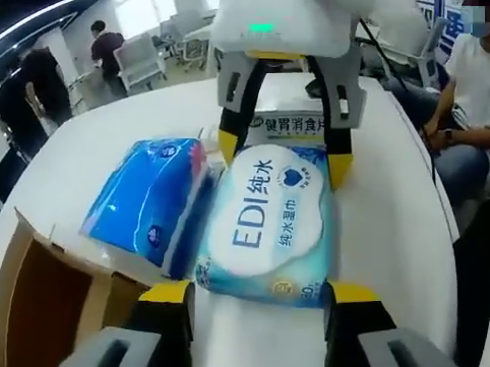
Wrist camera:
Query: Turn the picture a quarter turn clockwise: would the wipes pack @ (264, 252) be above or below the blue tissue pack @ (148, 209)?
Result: below
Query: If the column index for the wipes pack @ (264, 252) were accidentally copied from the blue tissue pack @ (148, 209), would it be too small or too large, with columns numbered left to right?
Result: too small
